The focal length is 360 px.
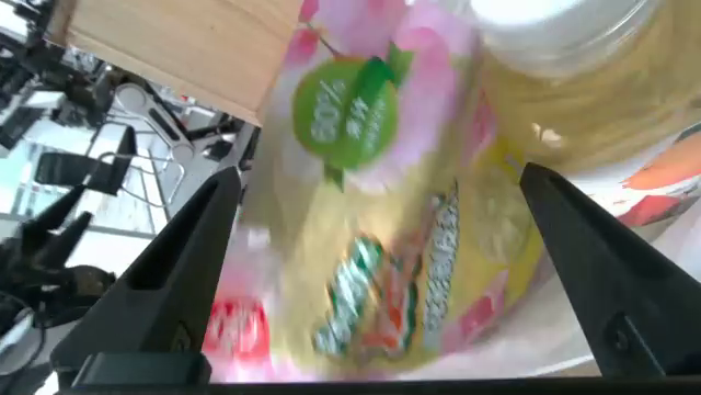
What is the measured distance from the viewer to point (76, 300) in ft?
1.442

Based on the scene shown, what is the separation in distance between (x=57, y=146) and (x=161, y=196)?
0.778 metres

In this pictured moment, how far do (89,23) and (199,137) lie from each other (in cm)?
129.5

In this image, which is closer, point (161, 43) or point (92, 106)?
point (161, 43)

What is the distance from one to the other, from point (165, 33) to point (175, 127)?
1225 mm

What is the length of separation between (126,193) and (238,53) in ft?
8.645

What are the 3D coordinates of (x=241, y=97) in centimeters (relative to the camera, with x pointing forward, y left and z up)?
(55.3, 16.8, 15.4)

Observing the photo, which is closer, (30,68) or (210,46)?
(210,46)

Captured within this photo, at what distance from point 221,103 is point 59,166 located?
2598 millimetres

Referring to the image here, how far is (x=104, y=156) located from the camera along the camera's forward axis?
236.2 centimetres

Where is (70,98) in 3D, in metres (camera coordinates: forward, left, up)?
(1.123, 0.884, 0.312)

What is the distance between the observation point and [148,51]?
45.5 centimetres

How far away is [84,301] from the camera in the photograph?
447 millimetres

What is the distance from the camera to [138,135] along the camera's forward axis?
2.671 meters

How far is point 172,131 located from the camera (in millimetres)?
1548

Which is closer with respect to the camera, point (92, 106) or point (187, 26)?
point (187, 26)

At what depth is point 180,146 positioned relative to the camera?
5.139 feet

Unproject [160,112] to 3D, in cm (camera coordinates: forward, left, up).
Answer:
(150.9, 80.2, 35.7)

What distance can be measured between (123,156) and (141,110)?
116.8 centimetres

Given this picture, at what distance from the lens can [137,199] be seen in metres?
2.662

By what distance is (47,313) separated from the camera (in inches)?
16.50
